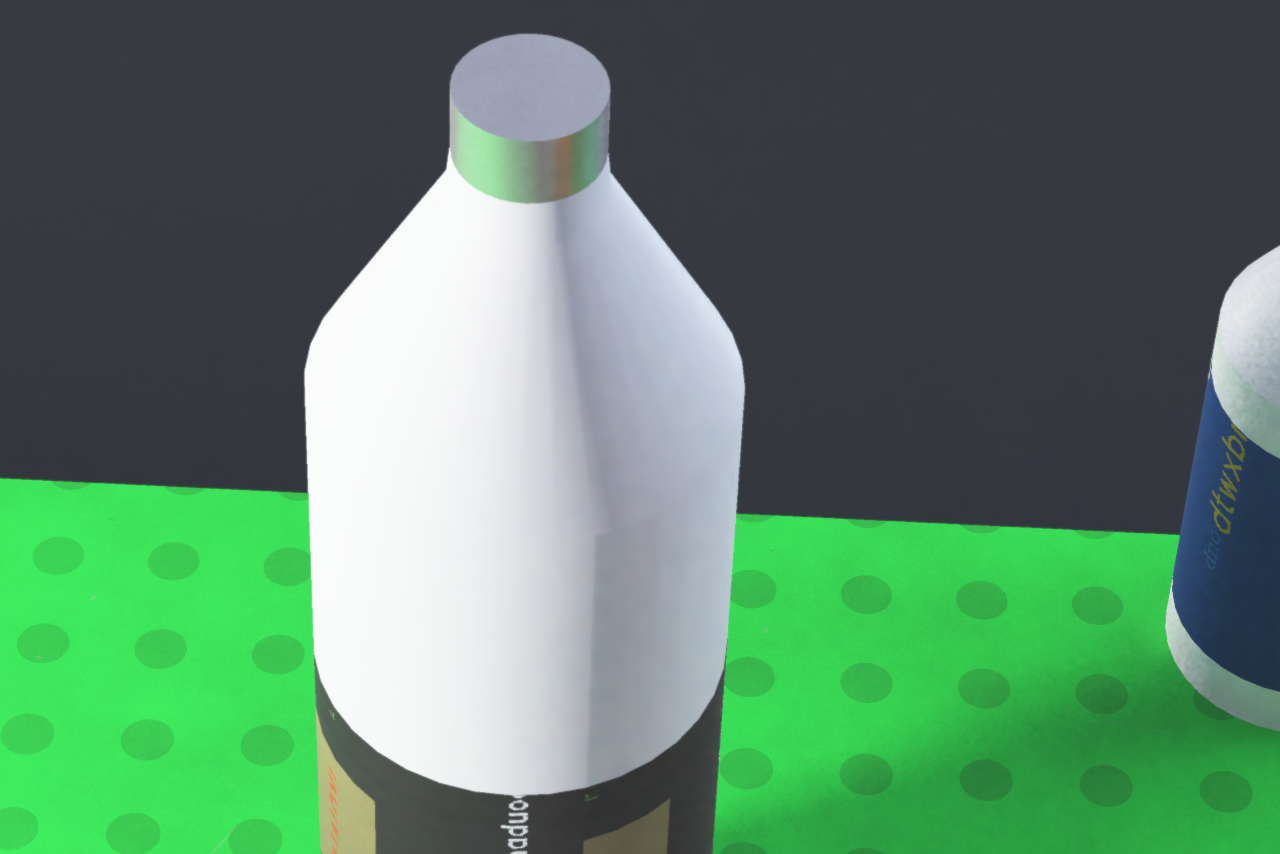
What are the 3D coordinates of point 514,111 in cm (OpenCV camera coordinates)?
(-2.3, -5.9, 81.2)

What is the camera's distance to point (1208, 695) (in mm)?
1125

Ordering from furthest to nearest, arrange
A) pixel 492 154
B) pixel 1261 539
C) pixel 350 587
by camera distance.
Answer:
1. pixel 1261 539
2. pixel 350 587
3. pixel 492 154

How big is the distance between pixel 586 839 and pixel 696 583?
0.07m

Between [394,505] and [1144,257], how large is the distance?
1.45 metres

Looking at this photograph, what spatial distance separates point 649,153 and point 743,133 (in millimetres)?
53

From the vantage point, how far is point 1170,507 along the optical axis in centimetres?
213.9

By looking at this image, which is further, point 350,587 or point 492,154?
point 350,587

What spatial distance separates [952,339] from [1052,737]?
110.7 cm

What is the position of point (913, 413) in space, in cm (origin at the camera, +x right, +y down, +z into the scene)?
(13.6, -0.7, 217.8)

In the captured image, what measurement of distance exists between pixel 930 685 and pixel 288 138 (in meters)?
1.22

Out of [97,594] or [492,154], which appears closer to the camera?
[492,154]

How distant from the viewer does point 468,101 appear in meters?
0.81

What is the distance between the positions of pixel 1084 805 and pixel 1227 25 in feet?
4.40

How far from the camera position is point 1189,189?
229.7cm

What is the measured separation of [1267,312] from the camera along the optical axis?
3.437 feet

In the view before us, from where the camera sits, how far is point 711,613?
2.937 ft

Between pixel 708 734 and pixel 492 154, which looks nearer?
pixel 492 154

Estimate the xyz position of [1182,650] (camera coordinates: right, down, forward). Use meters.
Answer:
(0.140, 0.058, 1.128)

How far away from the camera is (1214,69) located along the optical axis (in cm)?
236.3

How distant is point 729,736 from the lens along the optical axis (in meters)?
1.11

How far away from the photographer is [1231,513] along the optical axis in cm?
107.9

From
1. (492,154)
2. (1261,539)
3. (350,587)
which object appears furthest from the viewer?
(1261,539)
